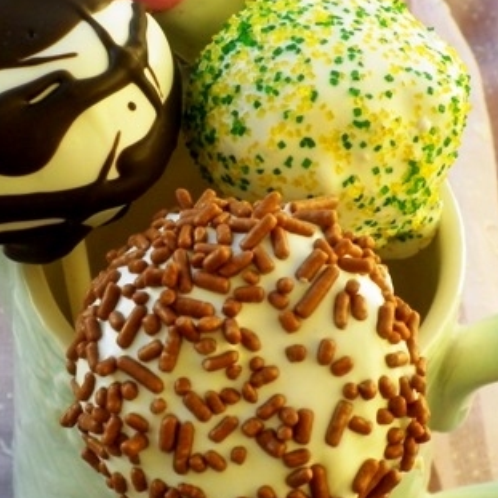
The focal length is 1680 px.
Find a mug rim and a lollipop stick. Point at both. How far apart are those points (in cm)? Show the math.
Mug rim: at (429, 317), depth ≈ 23.5 cm
Lollipop stick: at (76, 277), depth ≈ 24.6 cm
Offset across the image ≈ 5.1 cm
Depth offset = 24.6 - 23.5 = 1.1 cm
Straight-line distance = √(offset across the image² + depth offset²) = √(5.1² + 1.1²) = 5.2 cm
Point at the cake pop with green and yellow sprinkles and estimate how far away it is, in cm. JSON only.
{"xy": [332, 106], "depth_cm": 22.4}
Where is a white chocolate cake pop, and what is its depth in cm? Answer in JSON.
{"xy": [249, 377], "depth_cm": 20.5}
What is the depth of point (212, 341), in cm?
20.4
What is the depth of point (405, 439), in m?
0.214
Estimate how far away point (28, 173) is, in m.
0.217
